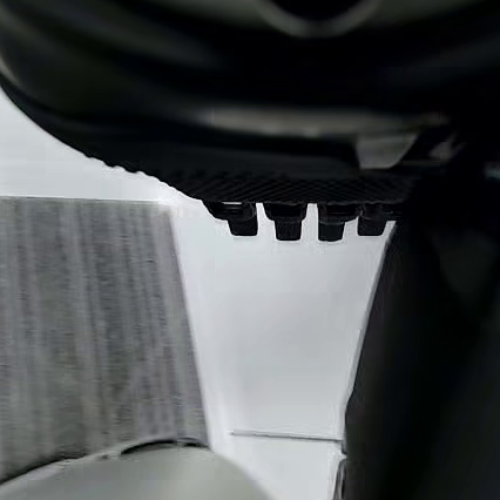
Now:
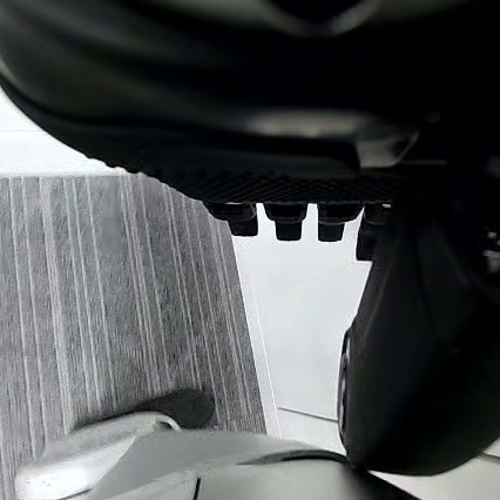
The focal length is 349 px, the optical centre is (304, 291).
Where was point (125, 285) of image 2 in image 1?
[65, 312]
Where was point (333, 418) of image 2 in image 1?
[296, 431]
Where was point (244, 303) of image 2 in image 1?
[192, 330]
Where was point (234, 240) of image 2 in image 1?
[183, 268]
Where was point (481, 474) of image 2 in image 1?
hidden
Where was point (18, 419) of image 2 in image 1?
out of view
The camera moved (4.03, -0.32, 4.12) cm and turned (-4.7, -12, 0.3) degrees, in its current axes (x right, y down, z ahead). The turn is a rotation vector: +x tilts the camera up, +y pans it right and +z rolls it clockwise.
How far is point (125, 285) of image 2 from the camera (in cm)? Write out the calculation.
Match in image 1: (65, 312)
Lens distortion: small
With the camera's turn undone = (65, 312) rotated by (4.7, 12, -0.3) degrees = (160, 283)
Parallax in x = 160 - 125 = 35 px
Pixels from centre = 160 - 304 = -144 px
Depth = (focal length * move right - pixels from centre * move ahead) / parallax = (349 * 4.03 - (-144) * 4.12) / 35 = (1406.47 - (-593.28)) / 35 = 1999.75 / 35 = 57.1 cm
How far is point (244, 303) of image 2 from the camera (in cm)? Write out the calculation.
Match in image 1: (192, 330)
Lens distortion: small
With the camera's turn undone = (192, 330) rotated by (4.7, 12, -0.3) degrees = (269, 300)
Parallax in x = 269 - 244 = 25 px
Pixels from centre = 269 - 304 = -35 px
Depth = (focal length * move right - pixels from centre * move ahead) / parallax = (349 * 4.03 - (-35) * 4.12) / 25 = (1406.47 - (-144.2)) / 25 = 1550.67 / 25 = 62.0 cm
